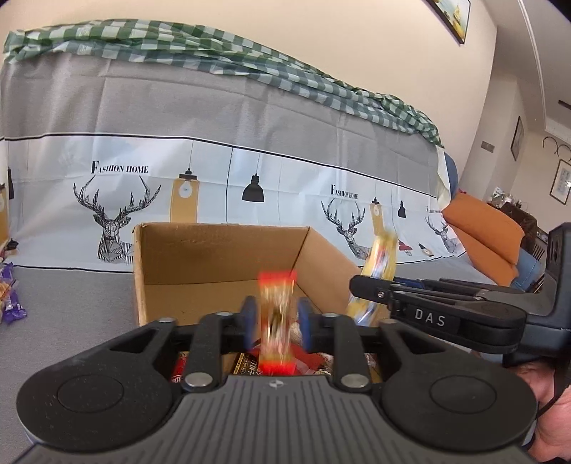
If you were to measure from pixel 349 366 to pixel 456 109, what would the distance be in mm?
1791

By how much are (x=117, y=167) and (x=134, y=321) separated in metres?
0.311

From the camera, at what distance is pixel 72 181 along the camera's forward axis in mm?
398

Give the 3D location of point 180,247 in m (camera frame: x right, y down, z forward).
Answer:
(-0.131, 0.010, 0.343)

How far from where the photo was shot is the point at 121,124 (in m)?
0.434

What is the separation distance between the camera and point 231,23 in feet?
1.852

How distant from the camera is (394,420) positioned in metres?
0.044

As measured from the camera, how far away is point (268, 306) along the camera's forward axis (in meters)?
0.147

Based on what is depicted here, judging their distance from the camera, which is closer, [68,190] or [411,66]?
[68,190]

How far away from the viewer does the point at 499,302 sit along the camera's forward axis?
0.133 meters

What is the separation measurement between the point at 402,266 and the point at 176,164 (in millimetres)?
675

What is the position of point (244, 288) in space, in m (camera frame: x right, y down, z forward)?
(-0.052, 0.078, 0.418)

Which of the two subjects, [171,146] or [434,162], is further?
[434,162]

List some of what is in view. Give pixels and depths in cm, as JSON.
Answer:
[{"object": "open cardboard box", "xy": [214, 250], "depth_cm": 37.2}, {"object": "printed deer cloth", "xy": [250, 171], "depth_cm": 61.1}]

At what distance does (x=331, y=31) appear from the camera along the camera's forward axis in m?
0.697

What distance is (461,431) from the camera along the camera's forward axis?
3.5 cm

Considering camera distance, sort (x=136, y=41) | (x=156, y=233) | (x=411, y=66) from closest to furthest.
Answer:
(x=156, y=233) → (x=136, y=41) → (x=411, y=66)

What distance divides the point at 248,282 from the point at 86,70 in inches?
21.16
